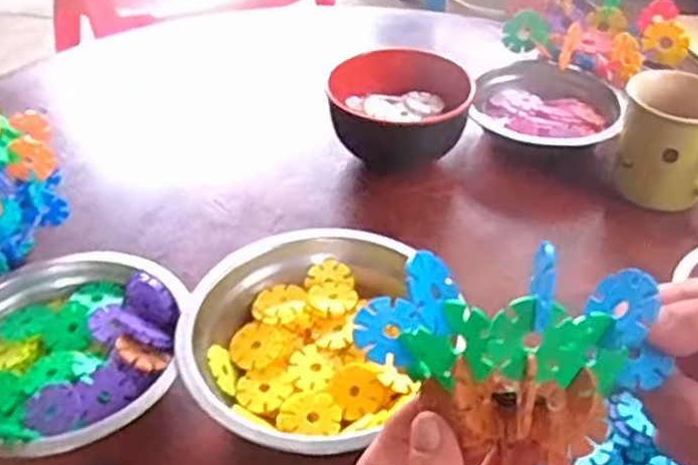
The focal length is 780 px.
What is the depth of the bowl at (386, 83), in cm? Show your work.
Endpoints: (326, 98), (472, 98)
Actual size ≈ 12.6 cm
Apparent size = 472 - 326 = 146 px
Distance = focal length * actual size / apparent size = 780 * 12.6 / 146 = 67.3 cm
